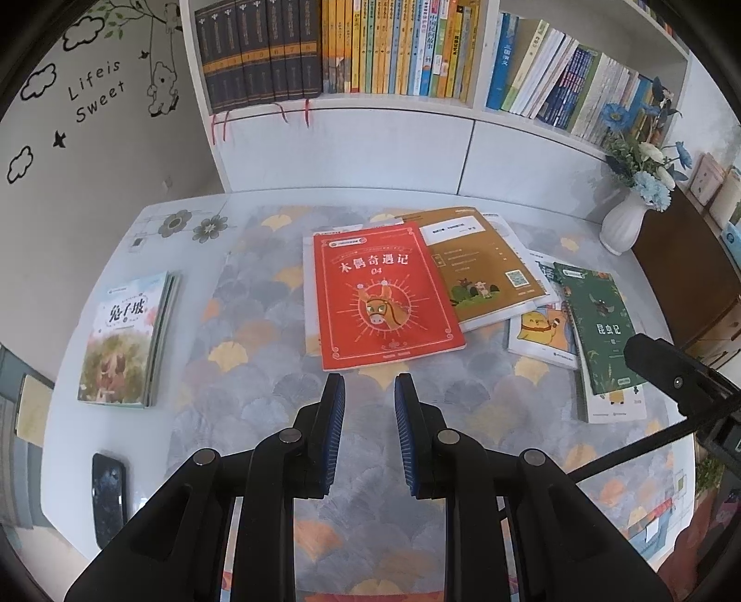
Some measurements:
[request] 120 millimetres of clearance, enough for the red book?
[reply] No.
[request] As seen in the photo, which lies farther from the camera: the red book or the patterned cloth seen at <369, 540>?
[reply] Looks like the red book.
